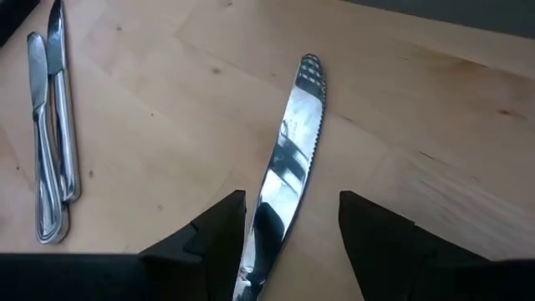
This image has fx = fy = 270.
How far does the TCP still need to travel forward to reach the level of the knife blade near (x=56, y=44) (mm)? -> 142 mm
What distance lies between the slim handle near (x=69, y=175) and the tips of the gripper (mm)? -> 147 mm
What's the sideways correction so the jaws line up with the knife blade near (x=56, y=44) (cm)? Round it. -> 19 cm left
